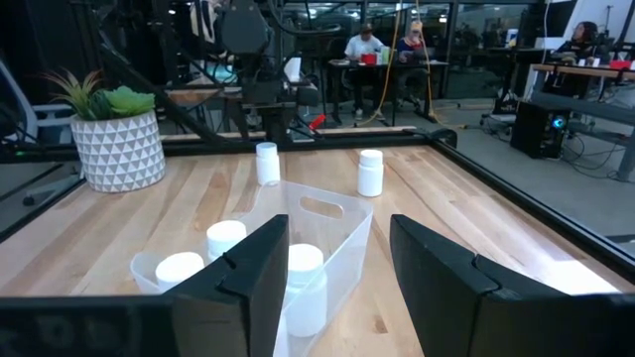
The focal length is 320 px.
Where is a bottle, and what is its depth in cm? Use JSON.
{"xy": [371, 157], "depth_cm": 50.9}
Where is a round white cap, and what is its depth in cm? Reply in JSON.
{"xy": [228, 232], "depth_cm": 29.5}
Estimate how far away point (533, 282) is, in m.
0.063
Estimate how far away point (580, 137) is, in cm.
315.6
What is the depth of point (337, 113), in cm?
386.4
